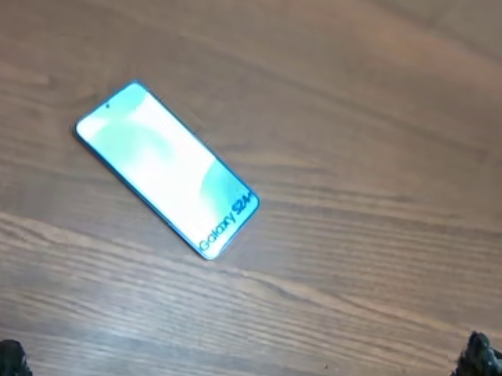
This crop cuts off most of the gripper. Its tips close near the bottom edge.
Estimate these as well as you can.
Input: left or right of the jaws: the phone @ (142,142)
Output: Pretty sure it's left.
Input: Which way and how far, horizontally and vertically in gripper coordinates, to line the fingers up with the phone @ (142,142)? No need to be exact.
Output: Move the gripper 9 centimetres left and 5 centimetres down.
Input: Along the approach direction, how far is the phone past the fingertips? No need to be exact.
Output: About 29 centimetres.
